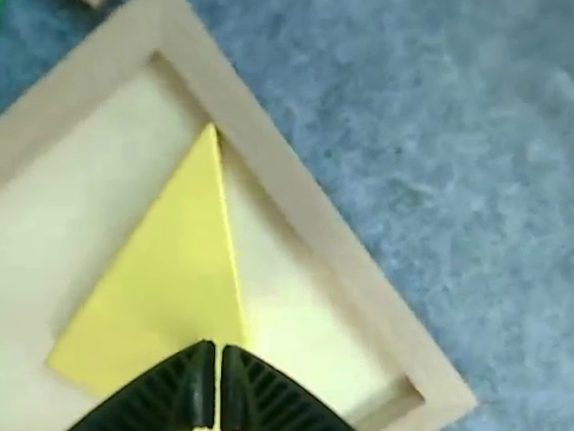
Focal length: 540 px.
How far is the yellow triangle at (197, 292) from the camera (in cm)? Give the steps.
Actual size ≈ 3.2 cm
Opposite edges: (127, 243), (243, 324)
Apparent size = √((243 - 127)² + (324 - 243)²) = 141 px
Depth = focal length · actual size / apparent size = 540 · 3.2 / 141 = 12.3 cm
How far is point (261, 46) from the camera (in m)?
0.115
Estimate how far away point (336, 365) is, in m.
0.137
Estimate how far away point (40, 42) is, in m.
0.114
